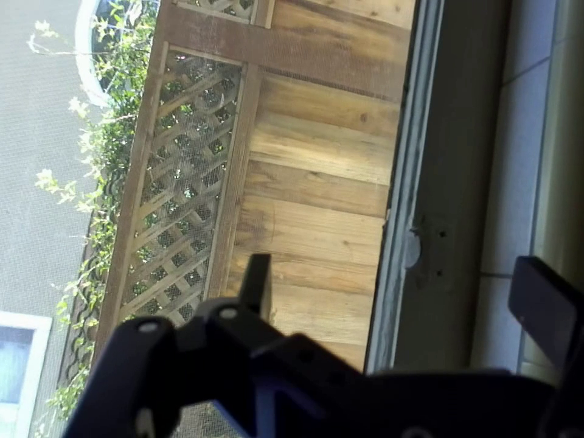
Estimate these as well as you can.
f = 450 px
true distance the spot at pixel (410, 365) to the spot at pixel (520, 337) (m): 0.058
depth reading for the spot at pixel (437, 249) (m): 0.239
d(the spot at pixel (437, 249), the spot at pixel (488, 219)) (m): 0.034
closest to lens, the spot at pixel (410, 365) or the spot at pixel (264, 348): spot at pixel (264, 348)
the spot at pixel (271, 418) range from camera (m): 0.100
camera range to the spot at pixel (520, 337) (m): 0.201
